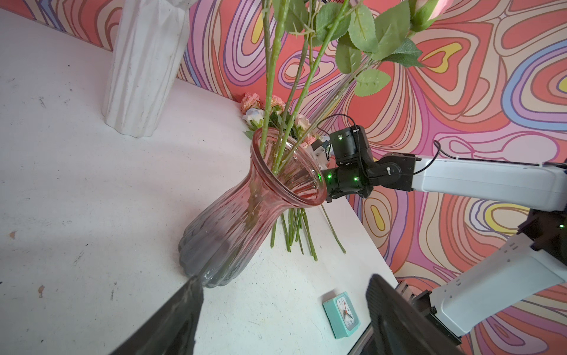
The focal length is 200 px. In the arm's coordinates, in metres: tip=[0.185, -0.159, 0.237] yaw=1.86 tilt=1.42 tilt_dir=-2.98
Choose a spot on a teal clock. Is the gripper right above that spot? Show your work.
Teal clock: at (339, 309)
Spot straight below the gripper: below the image
Gap right in the image ≈ 0.298 m
Gap up in the image ≈ 0.111 m
Image right, in the arm's axes = (cos(yaw), sin(yaw)) = (cos(1.86), sin(1.86)) = (-0.285, 0.958)
Image up, in the arm's axes = (-sin(yaw), cos(yaw)) = (-0.958, -0.285)
Move = gap right × image right + gap up × image up = 0.298 × (-0.285, 0.958) + 0.111 × (-0.958, -0.285) = (-0.191, 0.254) m
Goal = tip + move = (0.185, -0.159) + (-0.191, 0.254) = (-0.006, 0.095) m
Distance to move = √((-0.191)² + 0.254²) = 0.318 m
Lined up (within 0.02 m)? 0.318 ≥ 0.02, so no
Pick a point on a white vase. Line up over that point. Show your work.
White vase: at (152, 37)
Spot straight below the gripper: below the image
Gap right in the image ≈ -0.177 m
Gap up in the image ≈ 0.270 m
Image right, in the arm's axes = (cos(yaw), sin(yaw)) = (cos(1.86), sin(1.86)) = (-0.285, 0.958)
Image up, in the arm's axes = (-sin(yaw), cos(yaw)) = (-0.958, -0.285)
Move = gap right × image right + gap up × image up = -0.177 × (-0.285, 0.958) + 0.270 × (-0.958, -0.285) = (-0.208, -0.247) m
Goal = tip + move = (0.185, -0.159) + (-0.208, -0.247) = (-0.023, -0.406) m
Distance to move = √((-0.208)² + (-0.247)²) = 0.323 m
Lined up before the move (within 0.02 m)? 0.323 ≥ 0.02, so no
